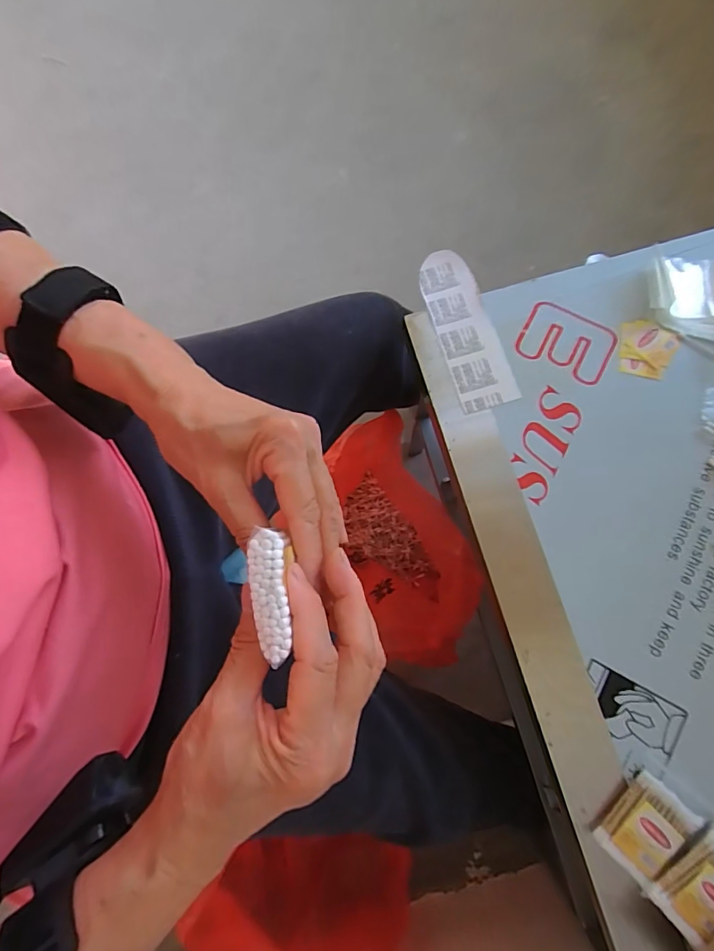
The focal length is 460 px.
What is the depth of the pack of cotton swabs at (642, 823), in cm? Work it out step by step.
Edge pixels: (675, 794), (613, 860)
Physical span ≈ 7.5 cm
Span in the image = sqrt((675 - 613)^2 + (860 - 794)^2) = 91 px
Distance = focal length * physical span / span in the image = 460 * 7.5 / 91 = 37.9 cm
